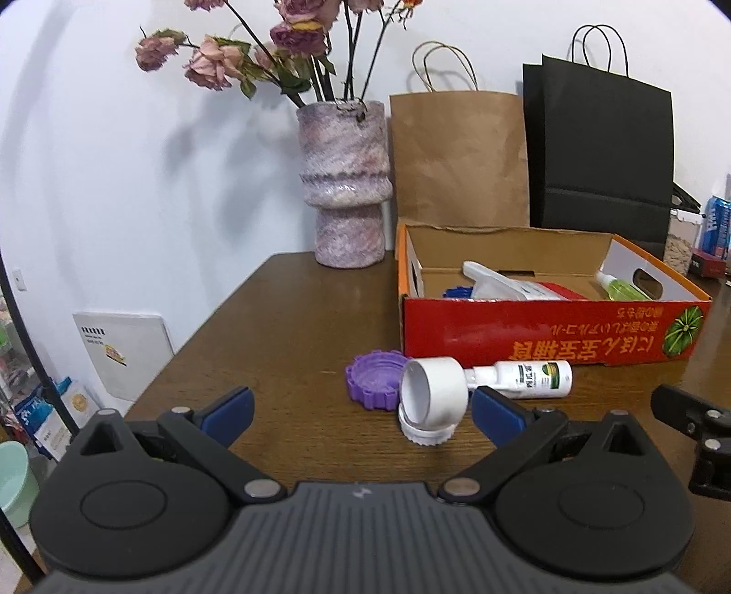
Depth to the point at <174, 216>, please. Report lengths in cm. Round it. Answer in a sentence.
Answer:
The estimated depth of the point at <174, 216> from the camera is 63 cm.
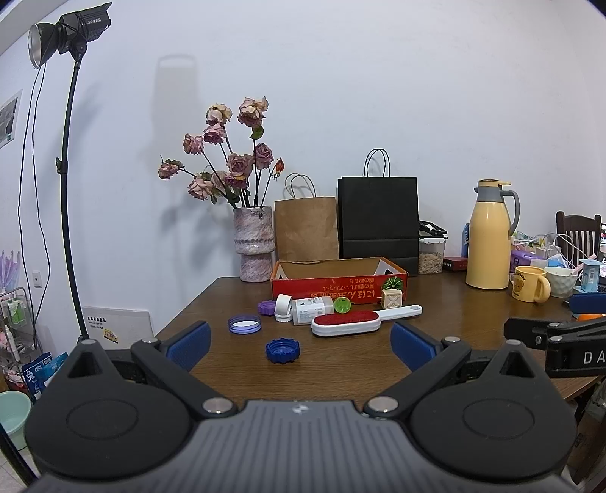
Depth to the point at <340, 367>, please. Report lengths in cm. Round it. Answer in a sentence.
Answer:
The estimated depth of the point at <340, 367> from the camera is 41 cm.
